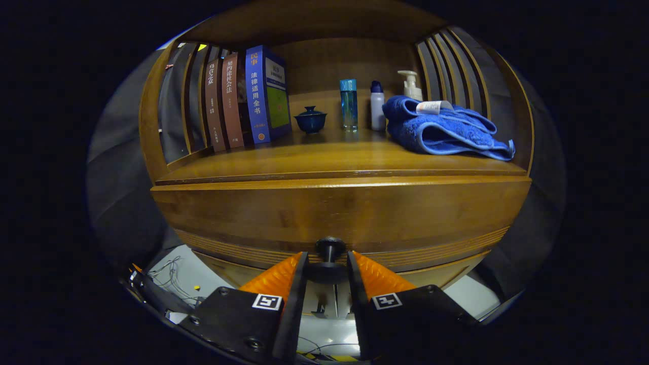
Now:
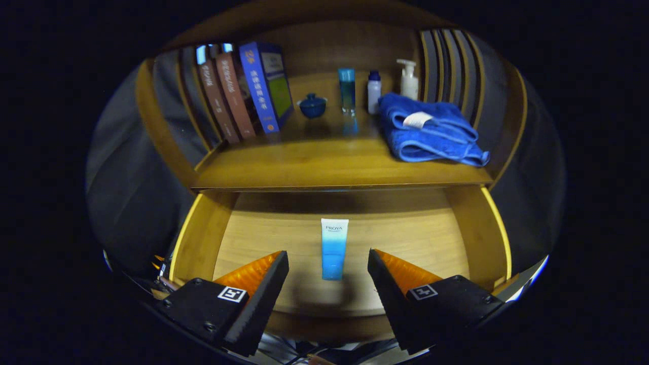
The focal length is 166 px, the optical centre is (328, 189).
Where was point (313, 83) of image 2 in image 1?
[313, 101]
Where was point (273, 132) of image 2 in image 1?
[263, 142]
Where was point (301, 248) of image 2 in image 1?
hidden
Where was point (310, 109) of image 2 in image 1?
[307, 119]
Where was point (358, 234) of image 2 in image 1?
hidden
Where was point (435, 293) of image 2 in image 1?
on the gripper
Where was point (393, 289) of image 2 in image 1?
on the gripper
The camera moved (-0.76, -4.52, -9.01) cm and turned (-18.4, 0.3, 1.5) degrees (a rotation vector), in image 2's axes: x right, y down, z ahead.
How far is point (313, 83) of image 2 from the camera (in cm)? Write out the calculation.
Same point in image 1: (313, 101)
Lens distortion: too large to triangulate
Depth ≈ 38.4 cm
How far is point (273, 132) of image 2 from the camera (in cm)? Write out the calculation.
Same point in image 1: (263, 142)
Lens distortion: too large to triangulate
Depth ≈ 33.4 cm
